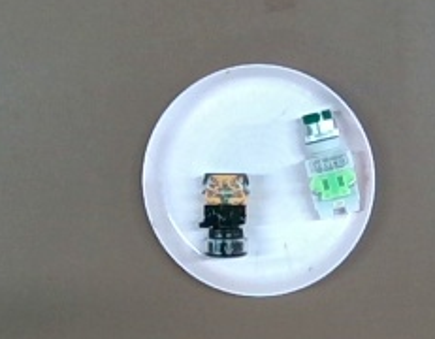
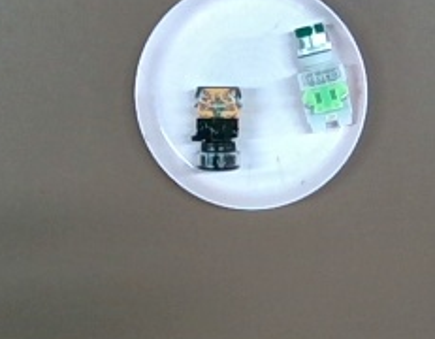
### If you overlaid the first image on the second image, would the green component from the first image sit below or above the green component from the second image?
below

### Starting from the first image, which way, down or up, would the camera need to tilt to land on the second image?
down

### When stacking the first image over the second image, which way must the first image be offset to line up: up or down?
up

